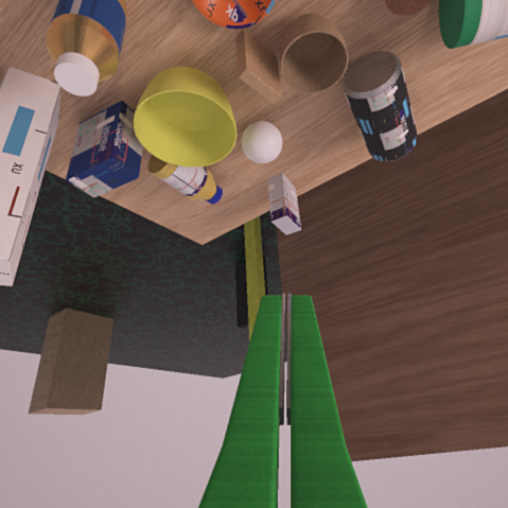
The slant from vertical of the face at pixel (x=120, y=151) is 0 degrees.
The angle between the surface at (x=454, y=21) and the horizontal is 90 degrees.
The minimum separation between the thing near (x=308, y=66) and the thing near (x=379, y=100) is 1.9 cm.
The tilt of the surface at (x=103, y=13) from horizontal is 90 degrees.
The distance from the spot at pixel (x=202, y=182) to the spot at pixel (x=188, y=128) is 7.5 cm.
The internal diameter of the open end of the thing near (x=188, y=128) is 11.1 cm.
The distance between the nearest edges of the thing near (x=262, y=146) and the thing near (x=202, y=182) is 7.3 cm.
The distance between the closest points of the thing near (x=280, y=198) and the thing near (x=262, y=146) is 6.9 cm.
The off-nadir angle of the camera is 61 degrees.
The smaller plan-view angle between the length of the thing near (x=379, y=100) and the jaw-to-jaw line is 65 degrees.
